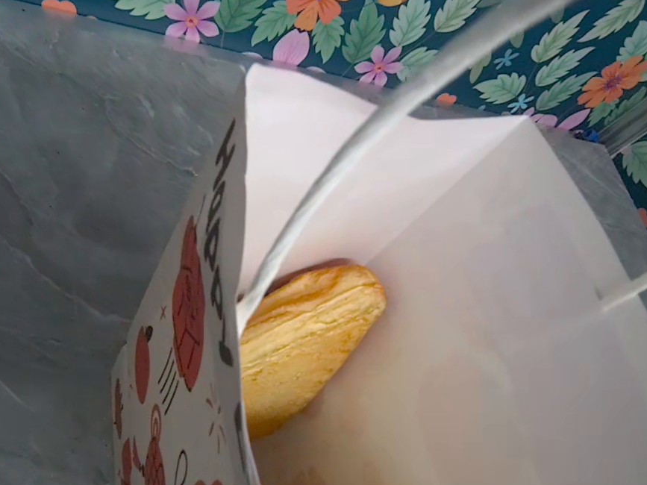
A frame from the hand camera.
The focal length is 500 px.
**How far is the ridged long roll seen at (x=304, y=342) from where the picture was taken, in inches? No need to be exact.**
About 10 inches

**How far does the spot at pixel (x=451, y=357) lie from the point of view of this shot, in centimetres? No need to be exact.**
About 23 centimetres

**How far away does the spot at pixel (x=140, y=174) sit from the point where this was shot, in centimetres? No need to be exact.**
About 42 centimetres

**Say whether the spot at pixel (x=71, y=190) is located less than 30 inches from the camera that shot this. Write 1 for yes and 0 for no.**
1

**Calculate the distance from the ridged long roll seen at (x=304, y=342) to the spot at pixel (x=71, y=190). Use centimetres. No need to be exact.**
About 25 centimetres

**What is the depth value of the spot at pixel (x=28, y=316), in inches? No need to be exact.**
About 12 inches

